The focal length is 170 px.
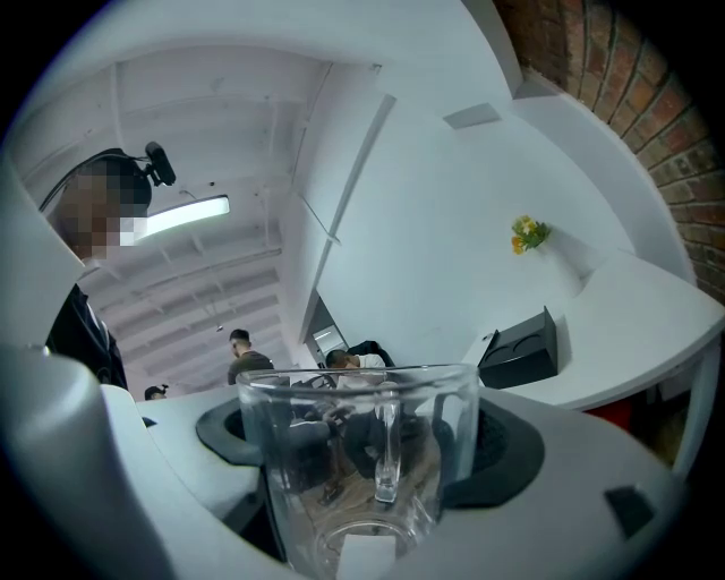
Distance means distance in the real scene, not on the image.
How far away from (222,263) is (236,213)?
878 mm

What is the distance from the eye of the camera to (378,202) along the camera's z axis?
3.587 ft

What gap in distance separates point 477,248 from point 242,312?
5.249 meters

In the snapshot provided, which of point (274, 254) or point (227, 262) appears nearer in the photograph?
point (227, 262)

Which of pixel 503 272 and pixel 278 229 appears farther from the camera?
pixel 278 229

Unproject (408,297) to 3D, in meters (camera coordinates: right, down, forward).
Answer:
(0.322, 0.021, 1.182)

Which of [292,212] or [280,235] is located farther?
[280,235]

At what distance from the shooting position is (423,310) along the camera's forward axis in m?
1.119

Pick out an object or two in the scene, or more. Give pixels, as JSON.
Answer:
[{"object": "clear glass cup", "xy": [366, 453]}]

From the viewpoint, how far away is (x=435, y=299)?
1.014 m

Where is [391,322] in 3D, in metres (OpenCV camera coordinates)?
(0.241, 0.233, 1.409)

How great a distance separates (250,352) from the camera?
1.257 m

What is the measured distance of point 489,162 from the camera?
532 millimetres

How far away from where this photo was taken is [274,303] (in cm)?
479.6

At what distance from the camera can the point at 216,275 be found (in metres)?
2.769

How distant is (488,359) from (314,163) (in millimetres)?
1945

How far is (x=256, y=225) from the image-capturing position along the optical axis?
244.3 cm

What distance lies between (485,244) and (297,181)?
6.679 feet
